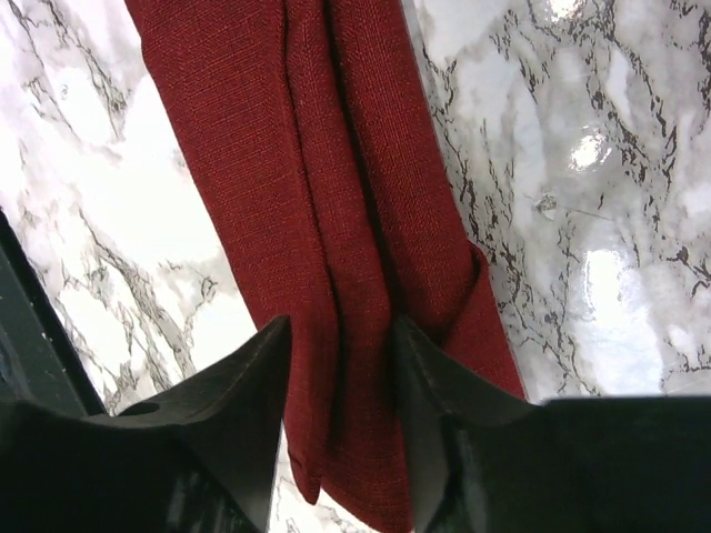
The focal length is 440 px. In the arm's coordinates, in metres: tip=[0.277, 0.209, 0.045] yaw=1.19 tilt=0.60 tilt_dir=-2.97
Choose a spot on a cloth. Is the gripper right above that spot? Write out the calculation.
Cloth: at (294, 102)
Where the gripper would land: (342, 323)
Offset right in the image ≈ -0.018 m
Offset up in the image ≈ 0.071 m
Image right, in the arm's axes = (cos(yaw), sin(yaw)) = (cos(1.19), sin(1.19)) = (0.372, 0.928)
Image up, in the arm's axes = (-sin(yaw), cos(yaw)) = (-0.928, 0.372)
Move = offset right × image right + offset up × image up = -0.018 × (0.372, 0.928) + 0.071 × (-0.928, 0.372) = (-0.073, 0.010) m
Target = tip + move = (0.277, 0.209) + (-0.073, 0.010) = (0.204, 0.219) m
Distance to move = √((-0.073)² + 0.010²) = 0.074 m
Lined up (within 0.02 m)? 0.074 ≥ 0.02, so no
